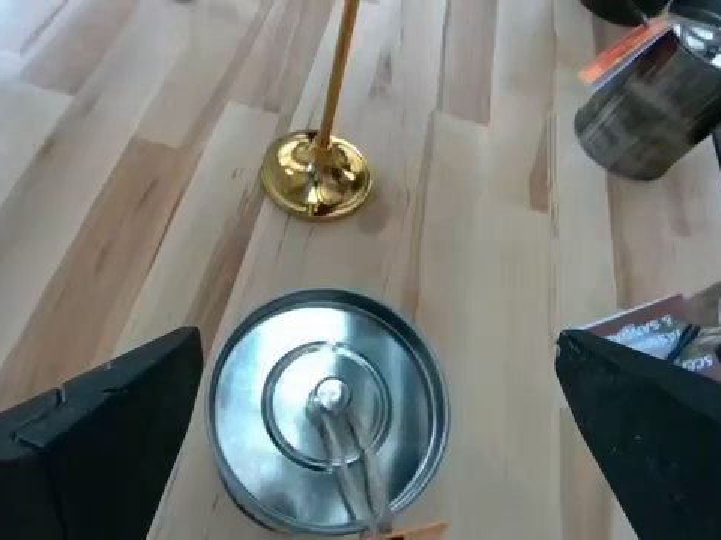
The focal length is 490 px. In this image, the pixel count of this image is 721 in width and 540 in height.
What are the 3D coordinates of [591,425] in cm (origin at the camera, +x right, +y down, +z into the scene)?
(4.5, 3.1, 9.7)

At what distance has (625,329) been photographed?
200 mm

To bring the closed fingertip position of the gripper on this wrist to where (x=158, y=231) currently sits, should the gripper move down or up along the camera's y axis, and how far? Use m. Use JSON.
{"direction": "up", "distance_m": 0.041}

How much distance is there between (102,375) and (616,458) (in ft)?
0.302

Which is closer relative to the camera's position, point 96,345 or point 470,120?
point 96,345

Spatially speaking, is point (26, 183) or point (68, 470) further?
point (26, 183)

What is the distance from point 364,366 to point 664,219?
11.27 inches

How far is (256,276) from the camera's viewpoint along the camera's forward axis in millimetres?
260

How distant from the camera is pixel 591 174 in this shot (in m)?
0.350

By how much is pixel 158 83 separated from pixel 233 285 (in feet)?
0.514

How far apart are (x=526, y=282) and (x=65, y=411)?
269 mm

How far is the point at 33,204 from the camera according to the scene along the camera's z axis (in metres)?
0.253

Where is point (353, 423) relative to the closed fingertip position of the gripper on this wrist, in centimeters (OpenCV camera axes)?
(-0.7, 2.7, 3.8)

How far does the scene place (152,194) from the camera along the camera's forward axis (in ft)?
0.891

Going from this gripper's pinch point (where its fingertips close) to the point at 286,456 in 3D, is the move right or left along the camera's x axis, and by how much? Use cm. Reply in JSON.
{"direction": "left", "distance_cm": 2.6}

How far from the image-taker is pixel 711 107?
299mm

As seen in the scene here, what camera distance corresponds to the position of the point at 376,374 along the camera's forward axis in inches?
6.18

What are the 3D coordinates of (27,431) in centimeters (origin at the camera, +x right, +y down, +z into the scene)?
(-4.4, 2.1, 6.1)

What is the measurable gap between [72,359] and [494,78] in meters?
0.344

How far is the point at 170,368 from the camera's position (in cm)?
8.9

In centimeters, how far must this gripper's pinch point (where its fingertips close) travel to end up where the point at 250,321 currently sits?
6.1

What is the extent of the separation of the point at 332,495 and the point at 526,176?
0.873ft

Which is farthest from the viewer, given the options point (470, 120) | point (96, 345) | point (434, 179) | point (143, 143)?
point (470, 120)

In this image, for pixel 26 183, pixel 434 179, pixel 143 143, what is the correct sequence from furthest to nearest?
pixel 434 179, pixel 143 143, pixel 26 183

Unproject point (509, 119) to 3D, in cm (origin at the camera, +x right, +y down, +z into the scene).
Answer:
(10.8, -11.0, 36.1)

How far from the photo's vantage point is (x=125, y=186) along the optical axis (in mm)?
270
